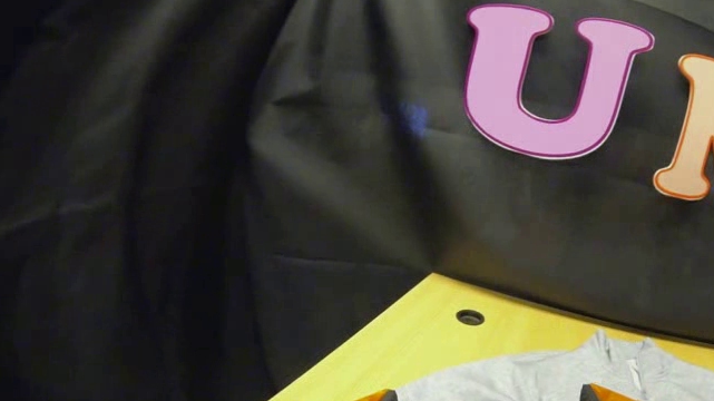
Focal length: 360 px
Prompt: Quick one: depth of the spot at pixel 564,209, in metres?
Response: 0.525 metres

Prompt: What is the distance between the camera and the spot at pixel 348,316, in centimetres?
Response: 75.2 centimetres

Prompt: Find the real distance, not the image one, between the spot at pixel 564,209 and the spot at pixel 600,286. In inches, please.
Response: 7.0 inches

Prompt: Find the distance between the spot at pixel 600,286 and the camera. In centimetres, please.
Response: 50.0 centimetres

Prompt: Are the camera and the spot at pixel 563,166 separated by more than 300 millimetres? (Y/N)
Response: Y

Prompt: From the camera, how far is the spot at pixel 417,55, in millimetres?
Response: 626 millimetres

